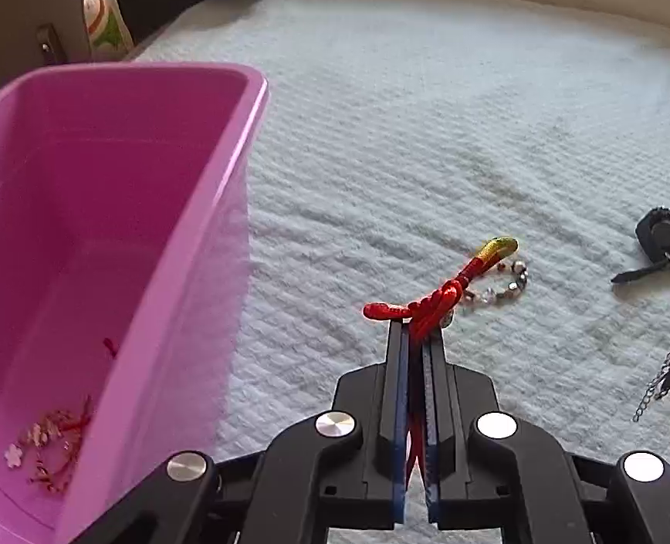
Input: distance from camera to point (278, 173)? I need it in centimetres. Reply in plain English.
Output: Relative to the camera, point (278, 173) sits at a depth of 53.0 cm.
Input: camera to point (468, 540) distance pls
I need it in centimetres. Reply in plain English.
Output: The distance from the camera to point (468, 540) is 27.4 cm.
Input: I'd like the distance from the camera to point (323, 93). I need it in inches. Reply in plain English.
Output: Looking through the camera, point (323, 93) is about 25.9 in away.
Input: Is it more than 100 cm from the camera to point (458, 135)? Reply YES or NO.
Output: NO
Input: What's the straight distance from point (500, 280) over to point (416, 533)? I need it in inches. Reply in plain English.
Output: Between point (500, 280) and point (416, 533), the distance is 9.9 in.
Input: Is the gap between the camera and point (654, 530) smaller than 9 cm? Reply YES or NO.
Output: YES
